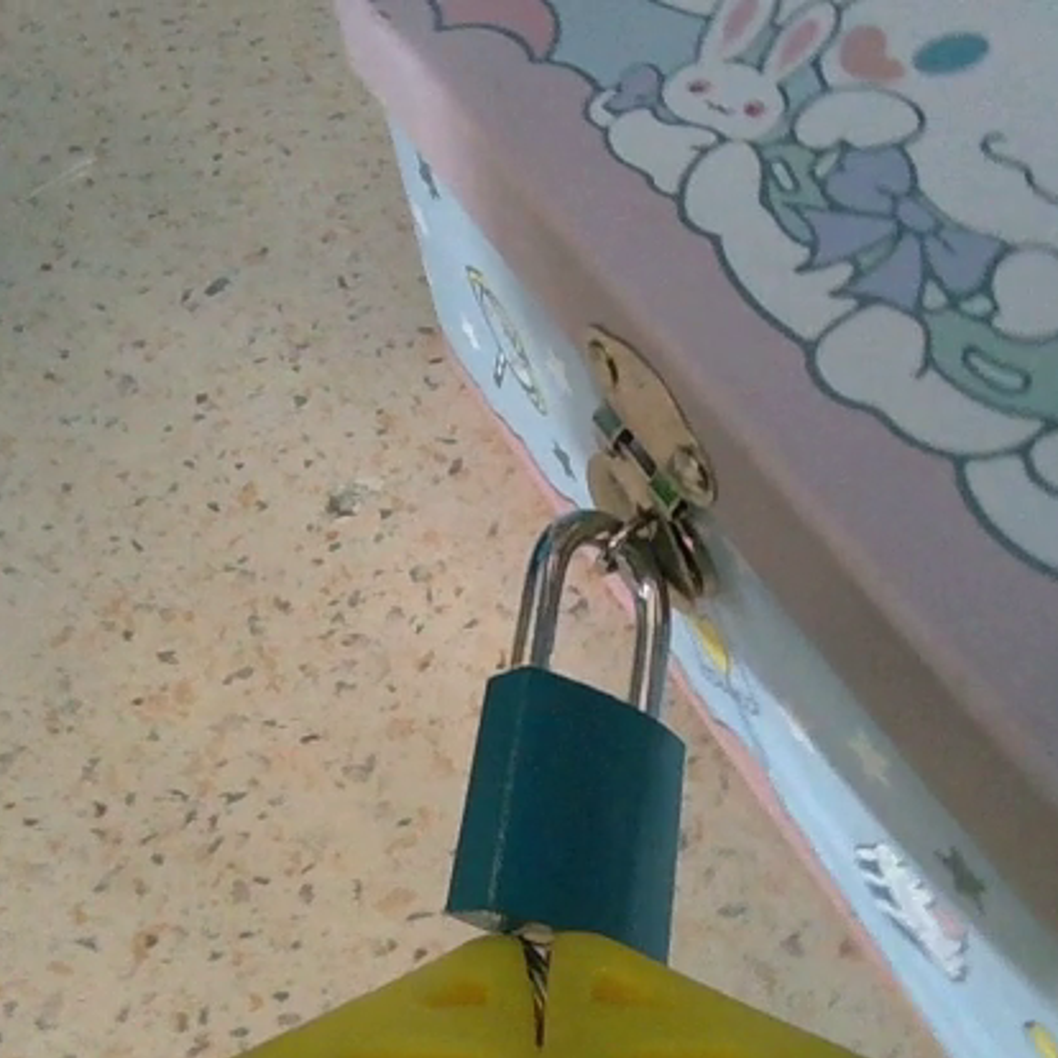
Operator: How far is the padlock at pixel x=566, y=849 from where the picture was taken? Use millimeters. Digits only.
Robot: 91
Operator: the padlock at pixel x=566, y=849, width
Use millimeters. Digits only.
Robot: 21
